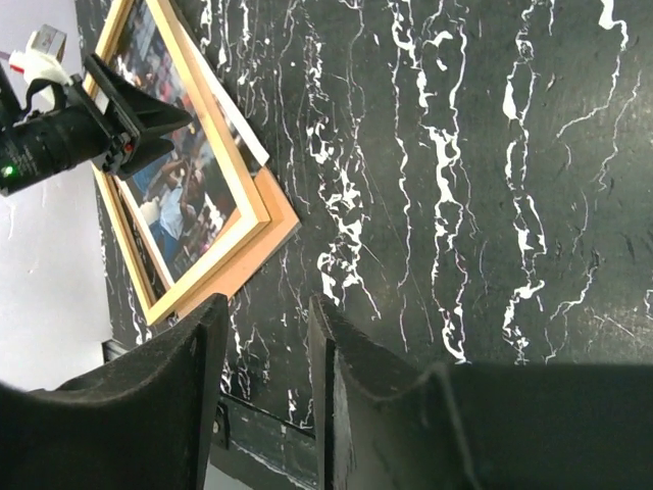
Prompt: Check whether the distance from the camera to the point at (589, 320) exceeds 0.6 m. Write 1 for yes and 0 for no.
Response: 0

